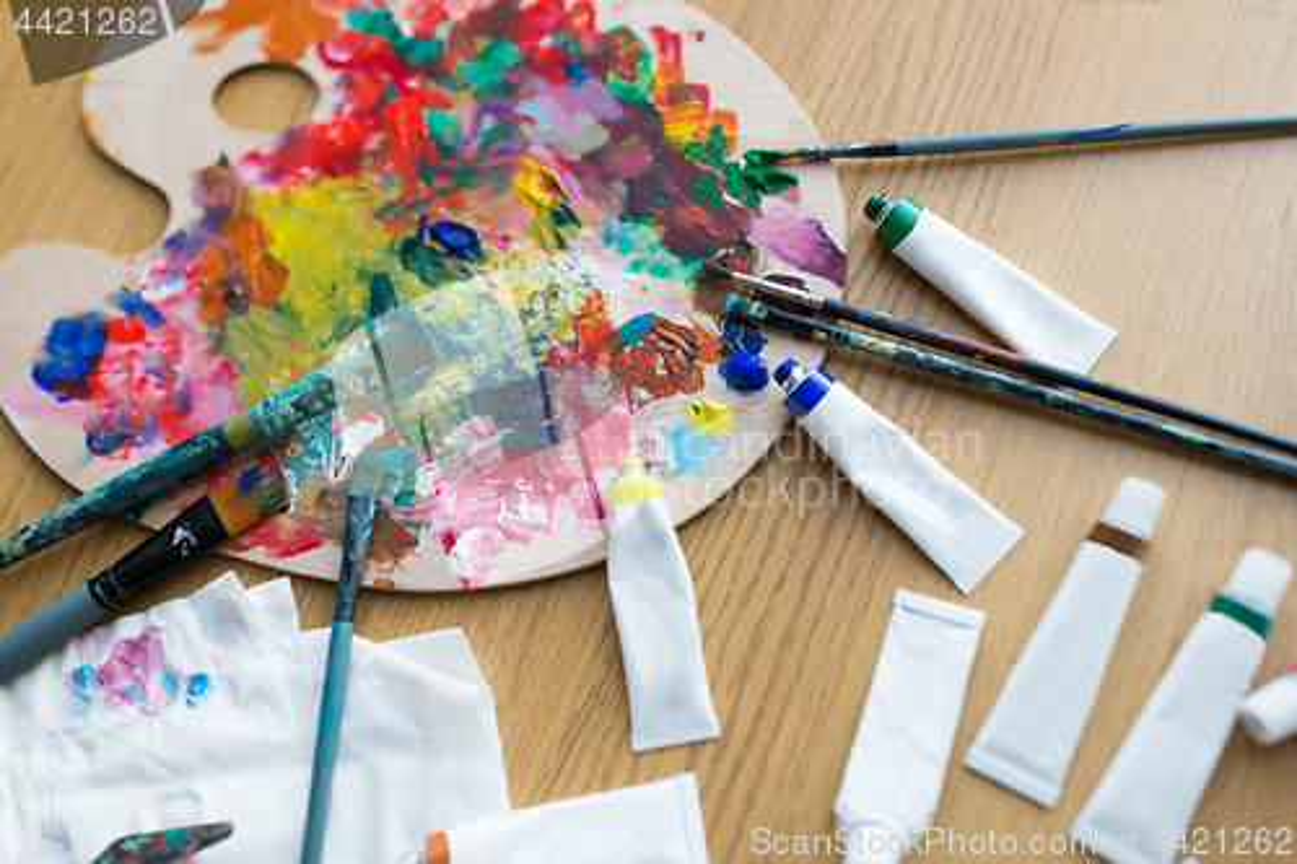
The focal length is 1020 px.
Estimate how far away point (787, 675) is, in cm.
31.4
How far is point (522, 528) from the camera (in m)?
0.33
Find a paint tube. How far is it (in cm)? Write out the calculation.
Position in the image: (1067, 655)
Edge pixels: (1010, 787), (1147, 481)
Size in the image = √((1147 - 1010)² + (787 - 481)²) = 335 px
Physical size ≈ 10.0 cm
Distance = focal length · physical size / size in the image = 1020 · 10.0 / 335 = 30.4 cm
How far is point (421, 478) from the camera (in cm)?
33.4
